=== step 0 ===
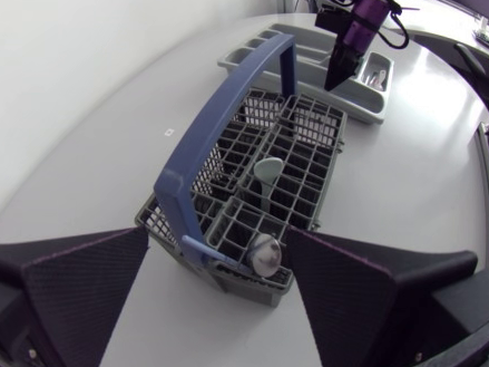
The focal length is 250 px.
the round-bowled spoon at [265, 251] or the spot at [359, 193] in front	The round-bowled spoon at [265, 251]
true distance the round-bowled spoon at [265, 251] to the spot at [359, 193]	24.1 cm
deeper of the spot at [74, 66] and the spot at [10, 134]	The spot at [74, 66]
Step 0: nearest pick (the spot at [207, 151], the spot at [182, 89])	The spot at [207, 151]
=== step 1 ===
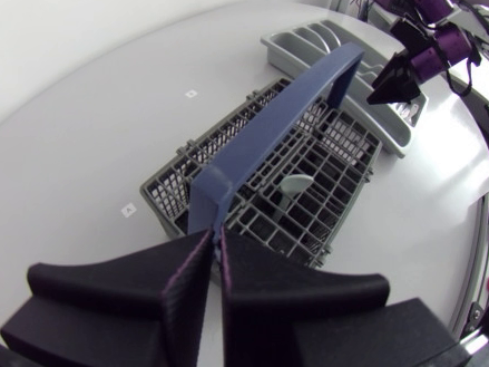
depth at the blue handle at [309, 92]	13.2 cm
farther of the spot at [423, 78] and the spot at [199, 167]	The spot at [423, 78]
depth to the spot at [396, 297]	28.9 cm
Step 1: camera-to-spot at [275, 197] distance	21.5 cm
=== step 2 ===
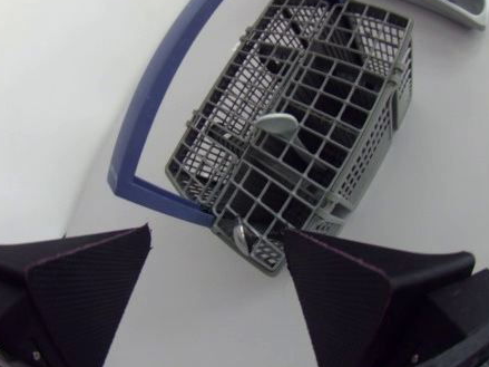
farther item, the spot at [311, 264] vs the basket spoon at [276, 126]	The basket spoon at [276, 126]
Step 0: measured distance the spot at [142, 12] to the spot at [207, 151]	67.5 cm
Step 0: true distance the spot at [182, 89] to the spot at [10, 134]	42.0 cm
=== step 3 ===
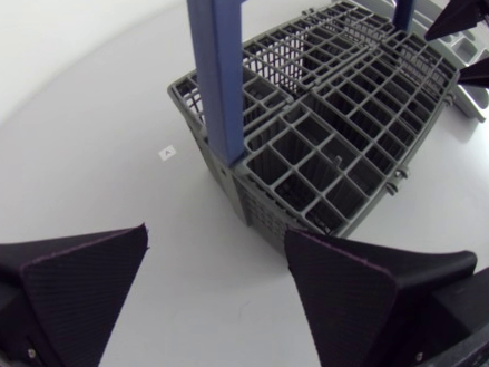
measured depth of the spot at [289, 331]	19.2 cm
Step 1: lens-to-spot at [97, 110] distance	38.1 cm
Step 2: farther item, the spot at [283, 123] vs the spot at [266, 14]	The spot at [266, 14]
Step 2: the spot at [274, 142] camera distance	18.0 cm
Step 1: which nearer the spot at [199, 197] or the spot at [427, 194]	The spot at [199, 197]
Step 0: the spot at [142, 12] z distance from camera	55.2 cm
